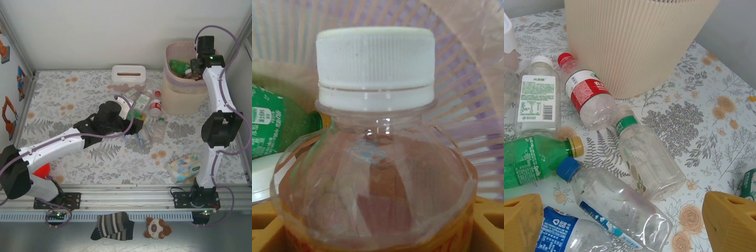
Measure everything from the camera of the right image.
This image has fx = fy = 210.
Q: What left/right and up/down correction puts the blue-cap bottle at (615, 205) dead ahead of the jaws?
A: 0.7 centimeters left / 12.2 centimeters down.
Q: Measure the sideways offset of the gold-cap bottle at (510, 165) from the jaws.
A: 13.2 centimeters left.
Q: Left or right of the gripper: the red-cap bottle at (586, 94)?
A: Left.
